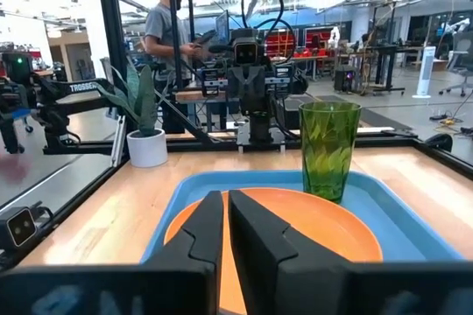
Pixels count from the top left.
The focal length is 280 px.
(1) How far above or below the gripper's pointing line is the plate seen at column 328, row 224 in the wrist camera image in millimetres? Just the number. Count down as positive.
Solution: 169
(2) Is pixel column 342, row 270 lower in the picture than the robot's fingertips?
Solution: yes
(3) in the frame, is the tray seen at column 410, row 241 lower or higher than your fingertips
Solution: lower
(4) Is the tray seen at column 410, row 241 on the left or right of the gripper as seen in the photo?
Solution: right
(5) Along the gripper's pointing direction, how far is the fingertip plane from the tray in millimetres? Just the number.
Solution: 205
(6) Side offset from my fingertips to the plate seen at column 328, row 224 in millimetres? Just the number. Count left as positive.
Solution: -166
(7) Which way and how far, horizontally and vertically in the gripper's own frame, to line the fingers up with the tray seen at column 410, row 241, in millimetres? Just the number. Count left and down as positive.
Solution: (-260, 175)
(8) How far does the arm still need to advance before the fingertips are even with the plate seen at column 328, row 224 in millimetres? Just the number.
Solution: 236
